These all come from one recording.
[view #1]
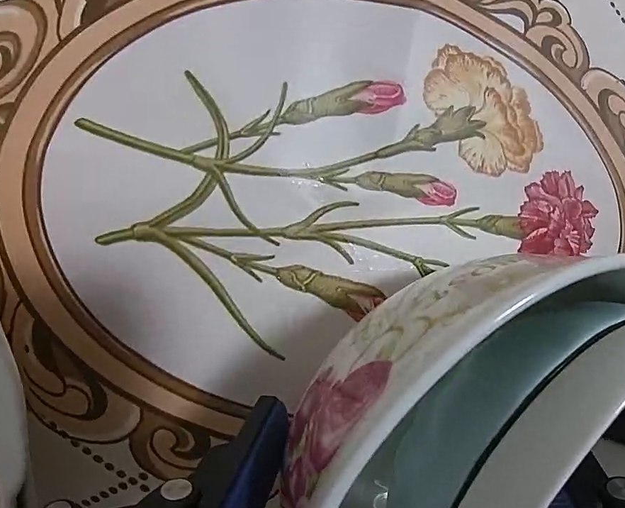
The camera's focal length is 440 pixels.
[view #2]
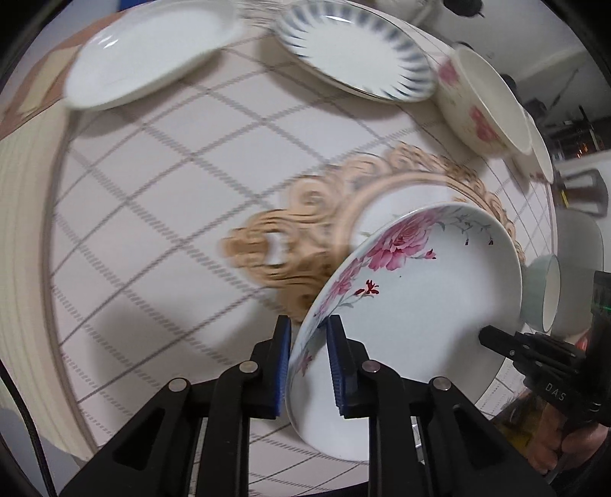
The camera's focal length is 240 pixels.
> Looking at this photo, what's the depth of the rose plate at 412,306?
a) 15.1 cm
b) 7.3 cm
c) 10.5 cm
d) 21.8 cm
a
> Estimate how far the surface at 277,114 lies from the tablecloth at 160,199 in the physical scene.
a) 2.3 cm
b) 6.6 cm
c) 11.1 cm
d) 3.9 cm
c
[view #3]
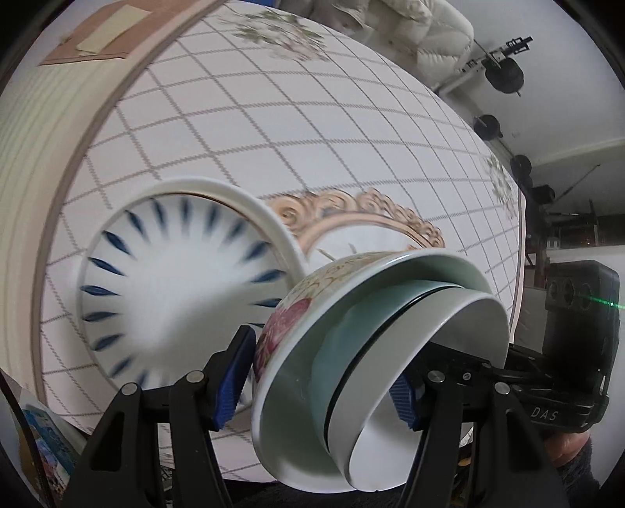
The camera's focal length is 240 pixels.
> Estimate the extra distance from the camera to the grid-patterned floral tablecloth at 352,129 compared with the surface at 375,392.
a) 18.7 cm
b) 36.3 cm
a
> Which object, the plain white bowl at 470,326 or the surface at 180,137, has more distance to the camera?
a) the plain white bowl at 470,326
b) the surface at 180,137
b
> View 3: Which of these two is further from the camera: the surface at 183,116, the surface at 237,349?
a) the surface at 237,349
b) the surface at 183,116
b
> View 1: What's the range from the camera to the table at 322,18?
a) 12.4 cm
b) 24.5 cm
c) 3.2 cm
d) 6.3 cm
a
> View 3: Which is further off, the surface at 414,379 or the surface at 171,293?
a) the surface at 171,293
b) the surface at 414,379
a
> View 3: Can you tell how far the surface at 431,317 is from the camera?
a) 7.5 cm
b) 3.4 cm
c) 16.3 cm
a
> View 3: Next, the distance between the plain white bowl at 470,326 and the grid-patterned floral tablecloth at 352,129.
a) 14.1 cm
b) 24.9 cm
b
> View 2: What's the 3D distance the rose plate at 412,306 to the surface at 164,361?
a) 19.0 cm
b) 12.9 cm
a
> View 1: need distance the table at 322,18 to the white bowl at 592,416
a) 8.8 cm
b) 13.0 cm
b
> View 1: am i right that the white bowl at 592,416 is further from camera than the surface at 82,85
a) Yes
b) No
b
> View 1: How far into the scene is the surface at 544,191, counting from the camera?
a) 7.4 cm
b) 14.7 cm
b
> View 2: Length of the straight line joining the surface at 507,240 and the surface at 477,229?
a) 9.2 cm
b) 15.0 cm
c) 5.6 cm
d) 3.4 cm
d
